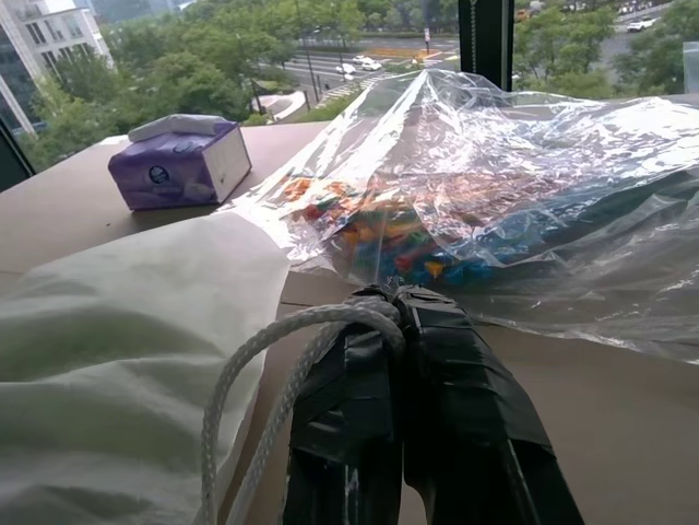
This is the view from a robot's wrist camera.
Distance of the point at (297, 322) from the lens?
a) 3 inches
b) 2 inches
a
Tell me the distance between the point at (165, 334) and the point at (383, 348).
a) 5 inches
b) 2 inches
a
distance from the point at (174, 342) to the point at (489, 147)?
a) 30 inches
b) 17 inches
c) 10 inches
c
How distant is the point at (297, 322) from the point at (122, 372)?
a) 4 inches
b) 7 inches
a
